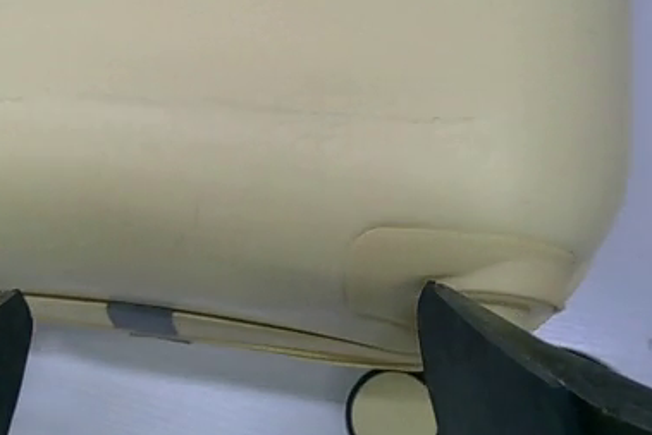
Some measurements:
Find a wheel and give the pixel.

(394,415)

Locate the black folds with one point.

No black folds in view, so I can't say.

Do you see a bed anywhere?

no

